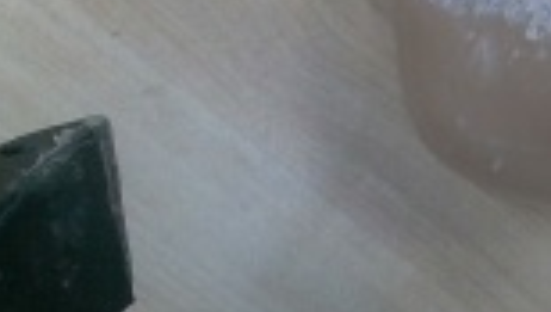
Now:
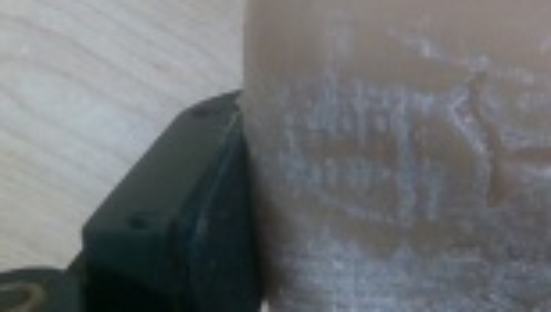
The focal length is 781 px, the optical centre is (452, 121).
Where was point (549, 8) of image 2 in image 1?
moved
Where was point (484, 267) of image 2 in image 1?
moved
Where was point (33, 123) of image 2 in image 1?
hidden
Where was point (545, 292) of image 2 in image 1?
moved
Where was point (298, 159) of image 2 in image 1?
moved
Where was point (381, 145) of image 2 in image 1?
moved
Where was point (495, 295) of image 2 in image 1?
moved
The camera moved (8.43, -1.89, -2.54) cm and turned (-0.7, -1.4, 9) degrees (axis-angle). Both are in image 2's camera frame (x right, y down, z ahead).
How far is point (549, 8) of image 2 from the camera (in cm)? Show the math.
Same point in image 1: it moved, so can't triangulate
Depth ≈ 6.5 cm
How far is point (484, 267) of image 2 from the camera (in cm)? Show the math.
Same point in image 1: it moved, so can't triangulate
Depth ≈ 7.4 cm
